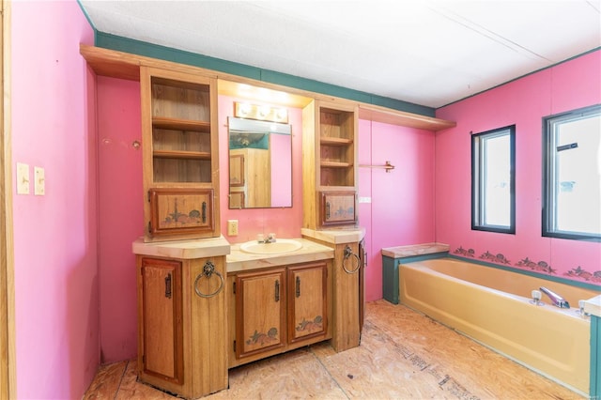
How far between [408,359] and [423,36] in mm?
2374

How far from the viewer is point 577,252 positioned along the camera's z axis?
2023 millimetres

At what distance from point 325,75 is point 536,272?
2.74 meters

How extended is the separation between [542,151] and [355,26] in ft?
6.86

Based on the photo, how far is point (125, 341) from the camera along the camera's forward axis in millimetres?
1786

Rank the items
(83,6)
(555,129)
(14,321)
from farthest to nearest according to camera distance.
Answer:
(555,129)
(83,6)
(14,321)

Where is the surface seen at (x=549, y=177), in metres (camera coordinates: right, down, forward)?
(2.28, -0.20, 2.19)

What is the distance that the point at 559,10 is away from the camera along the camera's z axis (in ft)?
4.94

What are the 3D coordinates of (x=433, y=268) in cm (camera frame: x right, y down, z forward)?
(161, 83, 292)

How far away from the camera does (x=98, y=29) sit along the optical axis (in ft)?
5.42

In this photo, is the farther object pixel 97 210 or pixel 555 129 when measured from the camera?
pixel 555 129

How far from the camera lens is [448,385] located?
1541mm

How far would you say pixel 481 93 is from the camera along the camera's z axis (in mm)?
2666

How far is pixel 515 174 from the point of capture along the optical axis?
242 cm

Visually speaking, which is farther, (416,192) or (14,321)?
(416,192)

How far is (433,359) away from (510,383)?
437 millimetres

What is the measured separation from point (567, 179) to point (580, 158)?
197 millimetres

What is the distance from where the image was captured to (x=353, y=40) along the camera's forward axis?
70.1 inches

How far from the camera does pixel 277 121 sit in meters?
2.22

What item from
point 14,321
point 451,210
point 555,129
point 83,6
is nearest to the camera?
point 14,321

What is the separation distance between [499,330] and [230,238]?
2.27 meters

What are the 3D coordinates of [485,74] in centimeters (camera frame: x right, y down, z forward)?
(177, -120, 230)

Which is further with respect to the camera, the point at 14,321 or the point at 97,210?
the point at 97,210
